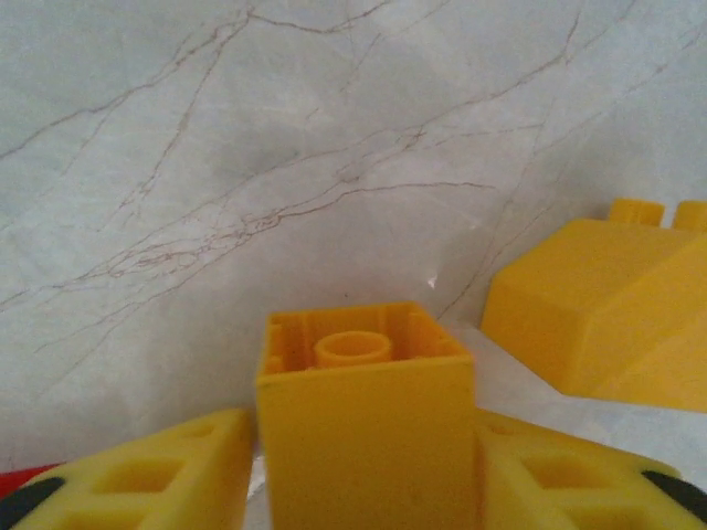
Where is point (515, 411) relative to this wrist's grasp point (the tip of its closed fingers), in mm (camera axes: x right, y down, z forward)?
(39, -1, 9)

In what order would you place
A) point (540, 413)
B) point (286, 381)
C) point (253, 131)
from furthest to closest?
1. point (540, 413)
2. point (253, 131)
3. point (286, 381)

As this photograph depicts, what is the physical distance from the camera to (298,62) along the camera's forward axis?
0.081 metres

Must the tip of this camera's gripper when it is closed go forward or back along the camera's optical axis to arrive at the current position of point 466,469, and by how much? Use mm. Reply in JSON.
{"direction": "back", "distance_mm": 25}

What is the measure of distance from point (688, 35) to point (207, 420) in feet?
0.413

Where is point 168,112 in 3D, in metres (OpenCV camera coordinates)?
(-0.033, -0.029, 0.080)

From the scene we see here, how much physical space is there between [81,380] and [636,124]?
0.128 metres

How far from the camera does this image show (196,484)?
0.202 feet

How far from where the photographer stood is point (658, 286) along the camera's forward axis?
0.065 m

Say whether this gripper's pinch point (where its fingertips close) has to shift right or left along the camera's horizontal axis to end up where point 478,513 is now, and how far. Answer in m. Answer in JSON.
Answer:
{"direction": "right", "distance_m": 0.022}

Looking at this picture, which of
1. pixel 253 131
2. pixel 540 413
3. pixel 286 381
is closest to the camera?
pixel 286 381

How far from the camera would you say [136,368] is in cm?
8.8

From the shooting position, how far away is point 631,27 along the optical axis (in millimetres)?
89

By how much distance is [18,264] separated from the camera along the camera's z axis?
8.1 cm

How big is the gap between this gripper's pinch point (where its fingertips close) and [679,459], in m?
0.089

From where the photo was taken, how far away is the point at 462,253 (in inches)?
3.65

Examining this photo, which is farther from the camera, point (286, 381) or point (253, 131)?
point (253, 131)

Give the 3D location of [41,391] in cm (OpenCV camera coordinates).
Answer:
(-6.1, 2.5, 8.6)

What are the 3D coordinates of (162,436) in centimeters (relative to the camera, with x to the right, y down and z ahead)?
(-3.2, 3.0, 7.5)

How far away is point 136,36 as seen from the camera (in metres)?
0.077

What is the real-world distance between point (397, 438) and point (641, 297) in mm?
43

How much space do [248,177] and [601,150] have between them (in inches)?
2.95

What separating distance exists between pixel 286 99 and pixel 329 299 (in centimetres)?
4.0

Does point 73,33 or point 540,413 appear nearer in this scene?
point 73,33

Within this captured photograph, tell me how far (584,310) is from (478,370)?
0.037 metres

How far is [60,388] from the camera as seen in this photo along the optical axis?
8.7cm
